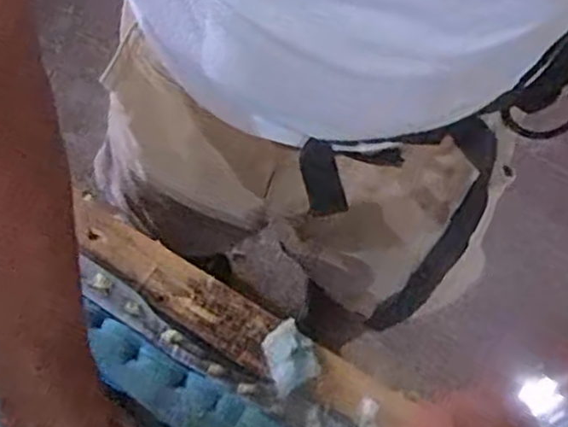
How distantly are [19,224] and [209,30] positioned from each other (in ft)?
0.483

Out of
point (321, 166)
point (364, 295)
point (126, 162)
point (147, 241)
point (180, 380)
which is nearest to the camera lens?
point (321, 166)

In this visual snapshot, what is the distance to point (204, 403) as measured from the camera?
466 mm

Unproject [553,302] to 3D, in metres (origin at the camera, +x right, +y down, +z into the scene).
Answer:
(0.484, 0.158, 1.316)

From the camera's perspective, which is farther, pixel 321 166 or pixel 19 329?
pixel 321 166

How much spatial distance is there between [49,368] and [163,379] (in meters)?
0.149

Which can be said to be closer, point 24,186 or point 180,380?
point 24,186

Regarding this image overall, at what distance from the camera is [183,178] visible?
0.614m

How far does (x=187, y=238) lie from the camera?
734 millimetres

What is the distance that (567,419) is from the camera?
0.366 m

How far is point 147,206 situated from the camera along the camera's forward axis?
0.712 metres

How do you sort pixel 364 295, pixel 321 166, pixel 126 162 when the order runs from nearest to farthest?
pixel 321 166 → pixel 126 162 → pixel 364 295

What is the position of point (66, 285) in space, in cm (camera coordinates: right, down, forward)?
(-11.6, 3.8, 34.4)

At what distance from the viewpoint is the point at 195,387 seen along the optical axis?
0.472 metres

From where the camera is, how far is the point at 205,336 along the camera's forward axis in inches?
19.78

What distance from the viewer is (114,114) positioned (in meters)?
0.581

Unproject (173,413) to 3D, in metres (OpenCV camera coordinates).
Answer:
(-0.077, 0.135, 0.456)

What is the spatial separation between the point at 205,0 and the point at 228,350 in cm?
26.4

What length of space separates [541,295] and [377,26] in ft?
3.677

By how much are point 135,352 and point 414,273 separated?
29.5 centimetres

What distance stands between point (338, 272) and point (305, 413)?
0.251 metres

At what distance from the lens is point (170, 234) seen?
73.9 centimetres
